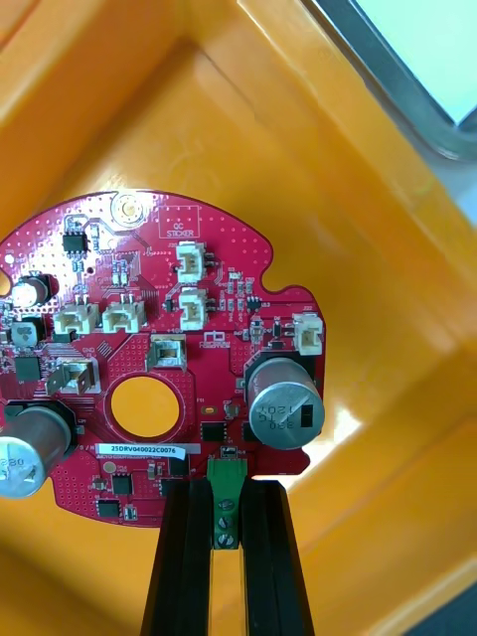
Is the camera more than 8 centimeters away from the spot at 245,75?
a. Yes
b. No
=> a
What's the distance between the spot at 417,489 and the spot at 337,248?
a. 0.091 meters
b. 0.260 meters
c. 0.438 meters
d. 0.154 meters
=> d
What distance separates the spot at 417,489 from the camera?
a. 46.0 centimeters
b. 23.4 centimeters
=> b
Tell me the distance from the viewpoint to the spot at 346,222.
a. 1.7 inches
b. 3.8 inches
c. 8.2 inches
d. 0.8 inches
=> c
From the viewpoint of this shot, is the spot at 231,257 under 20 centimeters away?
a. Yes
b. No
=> a
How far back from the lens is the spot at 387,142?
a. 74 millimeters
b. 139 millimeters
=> b
